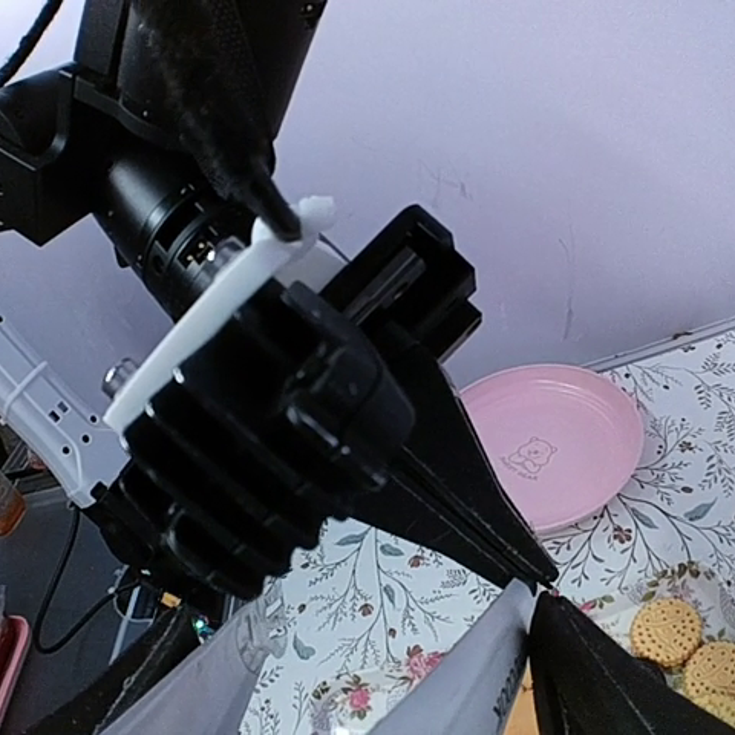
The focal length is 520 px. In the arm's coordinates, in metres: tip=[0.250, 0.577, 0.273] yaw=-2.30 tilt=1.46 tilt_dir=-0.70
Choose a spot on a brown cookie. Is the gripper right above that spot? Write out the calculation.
Brown cookie: pixel (666, 628)
Where the gripper would land: (366, 630)
Error right in the image ~ 0.121 m
Error up in the image ~ 0.082 m
Image right, in the arm's axes = (cos(yaw), sin(yaw)) = (cos(-2.30), sin(-2.30)) = (-0.666, -0.746)
Image up, in the arm's axes = (-sin(yaw), cos(yaw)) = (0.746, -0.666)
Move = error right * image right + error up * image up = 0.121 * (-0.666, -0.746) + 0.082 * (0.746, -0.666) = (-0.019, -0.145) m
Target = tip + move = (0.250, 0.577) + (-0.019, -0.145) = (0.231, 0.432) m
Length of the move = sqrt((-0.019)**2 + (-0.145)**2) = 0.146 m
Lined up (within 0.02 m)? 0.146 >= 0.02, so no
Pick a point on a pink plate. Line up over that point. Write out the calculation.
Pink plate: pixel (561, 432)
Where the gripper would land: (366, 630)
Error right in the image ~ 0.109 m
Error up in the image ~ 0.296 m
Image right, in the arm's axes = (cos(yaw), sin(yaw)) = (cos(-2.30), sin(-2.30)) = (-0.666, -0.746)
Image up, in the arm's axes = (-sin(yaw), cos(yaw)) = (0.746, -0.666)
Move = error right * image right + error up * image up = 0.109 * (-0.666, -0.746) + 0.296 * (0.746, -0.666) = (0.148, -0.278) m
Target = tip + move = (0.250, 0.577) + (0.148, -0.278) = (0.398, 0.299) m
Length of the move = sqrt(0.148**2 + (-0.278)**2) = 0.315 m
Lined up before moving (within 0.02 m)? 0.315 >= 0.02, so no
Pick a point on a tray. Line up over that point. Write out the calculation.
Tray: pixel (692, 582)
Where the gripper would land: (366, 630)
Error right in the image ~ 0.154 m
Error up in the image ~ 0.112 m
Image right, in the arm's axes = (cos(yaw), sin(yaw)) = (cos(-2.30), sin(-2.30)) = (-0.666, -0.746)
Image up, in the arm's axes = (-sin(yaw), cos(yaw)) = (0.746, -0.666)
Move = error right * image right + error up * image up = 0.154 * (-0.666, -0.746) + 0.112 * (0.746, -0.666) = (-0.019, -0.189) m
Target = tip + move = (0.250, 0.577) + (-0.019, -0.189) = (0.231, 0.388) m
Length of the move = sqrt((-0.019)**2 + (-0.189)**2) = 0.190 m
Lined up before moving (within 0.02 m)? 0.190 >= 0.02, so no
